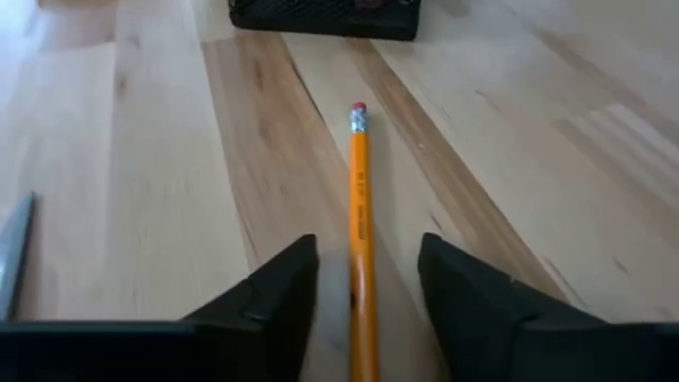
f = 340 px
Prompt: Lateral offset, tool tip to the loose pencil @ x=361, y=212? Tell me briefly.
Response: 0.4 centimetres to the left.

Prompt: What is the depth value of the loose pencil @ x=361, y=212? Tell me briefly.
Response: Looks like 10.1 centimetres.

